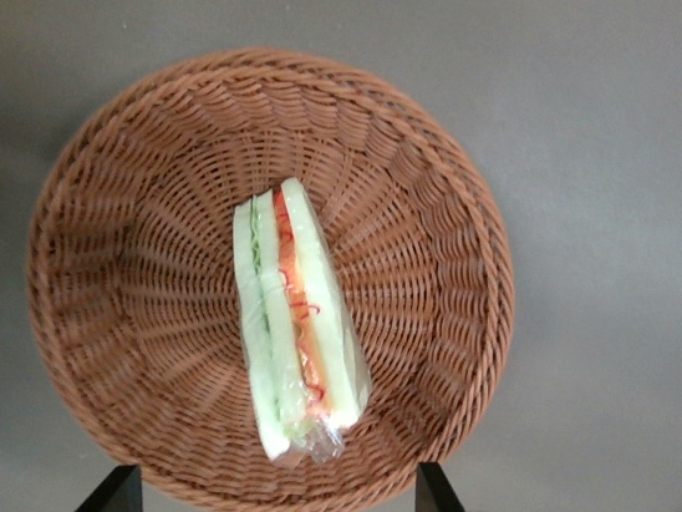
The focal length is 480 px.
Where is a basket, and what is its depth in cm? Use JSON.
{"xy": [132, 287], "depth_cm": 32.9}
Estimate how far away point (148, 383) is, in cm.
34.4
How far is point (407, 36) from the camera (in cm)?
29.8
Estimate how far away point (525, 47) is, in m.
0.30
